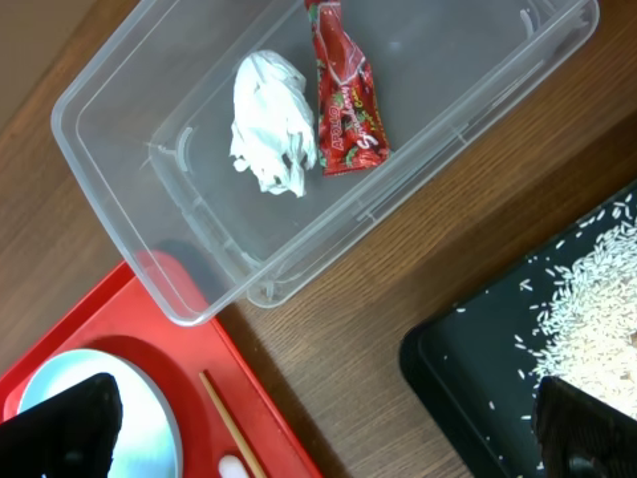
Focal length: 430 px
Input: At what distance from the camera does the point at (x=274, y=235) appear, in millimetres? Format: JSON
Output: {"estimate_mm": 348}
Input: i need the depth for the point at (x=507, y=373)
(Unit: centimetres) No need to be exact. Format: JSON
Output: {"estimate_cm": 29}
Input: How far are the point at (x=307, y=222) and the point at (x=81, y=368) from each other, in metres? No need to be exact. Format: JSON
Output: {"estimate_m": 0.26}
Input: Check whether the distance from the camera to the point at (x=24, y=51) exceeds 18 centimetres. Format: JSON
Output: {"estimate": true}
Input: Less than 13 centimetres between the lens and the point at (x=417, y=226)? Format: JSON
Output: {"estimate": false}
